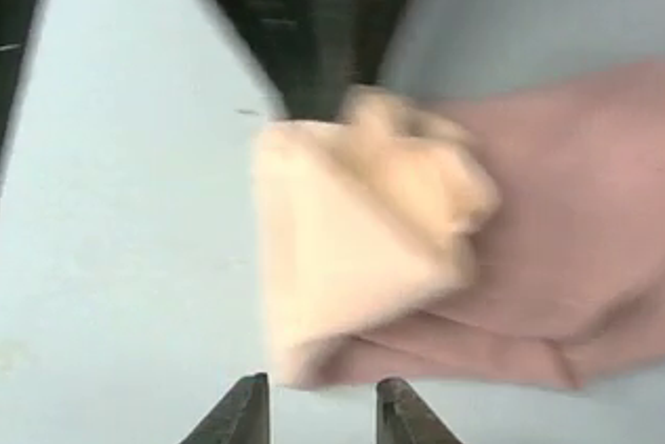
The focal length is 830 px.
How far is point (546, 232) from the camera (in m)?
0.247
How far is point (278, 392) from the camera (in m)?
0.277
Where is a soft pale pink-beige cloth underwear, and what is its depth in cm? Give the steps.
Location: (567, 234)
Opposite edges: (607, 73), (639, 365)
Apparent size = √((639 − 607)² + (365 − 73)²) = 294 px
True size ≈ 9.0 cm
Distance = focal length × true size ÷ apparent size = 830 × 9.0 ÷ 294 = 25.4 cm
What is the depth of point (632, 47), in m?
0.262
